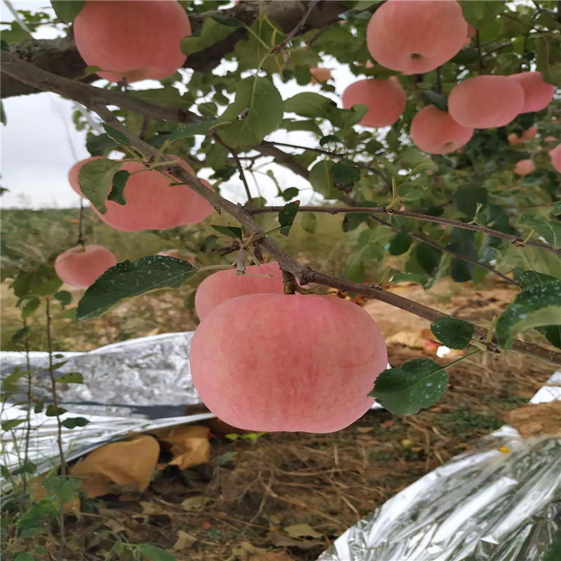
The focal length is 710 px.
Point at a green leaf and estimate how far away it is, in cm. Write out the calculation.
Pixel: (132, 283)
Edges: (78, 303), (186, 262)
Size in pixels = sqrt((186 - 78)^2 + (303 - 262)^2) = 116 px
Real size: about 5.2 cm
Distance from the camera = focal length * real size / size in pixels = 710 * 5.2 / 116 = 31.8 cm
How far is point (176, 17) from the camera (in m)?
0.479
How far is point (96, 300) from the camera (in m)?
0.318
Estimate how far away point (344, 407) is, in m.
0.338
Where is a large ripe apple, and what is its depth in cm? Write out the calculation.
Pixel: (287, 362)
Edges: (190, 361), (386, 362)
Size in pixels = sqrt((386 - 190)^2 + (362 - 361)^2) = 196 px
Real size: about 9.2 cm
Distance from the camera = focal length * real size / size in pixels = 710 * 9.2 / 196 = 33.3 cm
